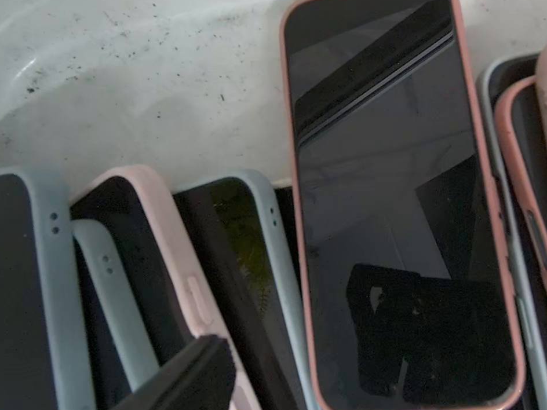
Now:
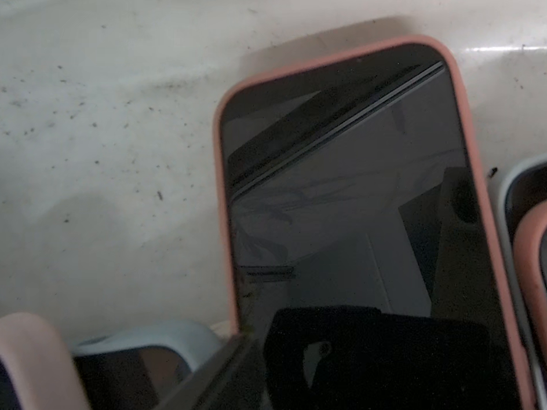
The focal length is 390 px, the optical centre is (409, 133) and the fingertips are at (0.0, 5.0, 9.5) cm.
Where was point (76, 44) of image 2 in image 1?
out of view
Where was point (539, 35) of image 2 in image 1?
out of view
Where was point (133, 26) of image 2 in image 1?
out of view
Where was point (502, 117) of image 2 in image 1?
[472, 34]
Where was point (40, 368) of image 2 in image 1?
[155, 193]
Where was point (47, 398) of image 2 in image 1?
[161, 212]
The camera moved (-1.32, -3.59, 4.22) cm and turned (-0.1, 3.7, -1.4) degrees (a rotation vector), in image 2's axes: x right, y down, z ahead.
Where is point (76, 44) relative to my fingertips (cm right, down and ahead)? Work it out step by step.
Same point in image 1: out of view, so can't triangulate
Estimated depth ≈ 10.9 cm
Right of the camera ≈ -9.3 cm
Down from the camera ≈ -2.3 cm
From the fingertips = (right, down, depth) - fingertips = (-9.3, -2.3, 10.9) - (0.0, 5.0, 9.5) = (-9.3, -7.3, 1.4) cm
Would closing now pinch that exact spot? no
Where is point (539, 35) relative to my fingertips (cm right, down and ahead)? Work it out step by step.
Same point in image 1: out of view, so can't triangulate
Estimated depth ≈ 12.7 cm
Right of the camera ≈ 4.2 cm
Down from the camera ≈ -3.0 cm
From the fingertips = (right, down, depth) - fingertips = (4.2, -3.0, 12.7) - (0.0, 5.0, 9.5) = (4.2, -8.0, 3.2) cm
Would closing now pinch that exact spot? no
